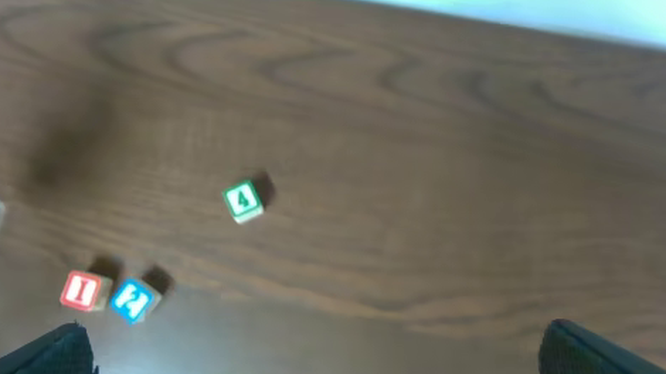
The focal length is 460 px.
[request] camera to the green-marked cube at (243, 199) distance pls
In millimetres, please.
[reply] 443mm from the camera.
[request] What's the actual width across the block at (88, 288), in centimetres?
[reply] I'd put it at 3.9cm.
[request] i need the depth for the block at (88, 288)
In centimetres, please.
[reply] Maybe 42.2cm.
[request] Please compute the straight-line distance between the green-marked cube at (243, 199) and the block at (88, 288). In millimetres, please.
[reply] About 163mm apart.
